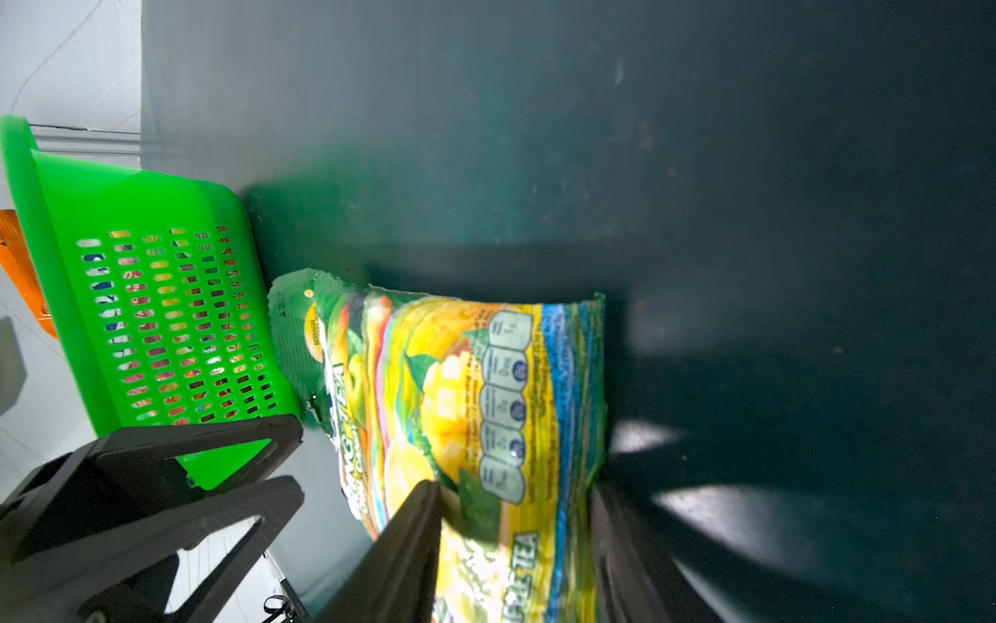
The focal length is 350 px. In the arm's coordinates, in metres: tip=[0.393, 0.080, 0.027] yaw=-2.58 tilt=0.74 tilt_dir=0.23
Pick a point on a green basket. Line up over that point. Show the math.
Green basket: pixel (140, 241)
Spot straight below the gripper: (517, 509)
Error right in the picture ~ -0.242 m
Error up in the picture ~ 0.057 m
Picture right, in the arm's axes = (cos(yaw), sin(yaw)) = (cos(-2.58), sin(-2.58)) = (-0.846, -0.533)
Picture up, in the arm's axes = (-sin(yaw), cos(yaw)) = (0.533, -0.846)
Move = error right * picture right + error up * picture up = -0.242 * (-0.846, -0.533) + 0.057 * (0.533, -0.846) = (0.235, 0.081) m
Target = tip + move = (0.393, 0.080) + (0.235, 0.081) = (0.628, 0.161) m
Distance to move = sqrt(0.235**2 + 0.081**2) = 0.249 m
Lined up before moving (within 0.02 m)? 0.249 >= 0.02, so no
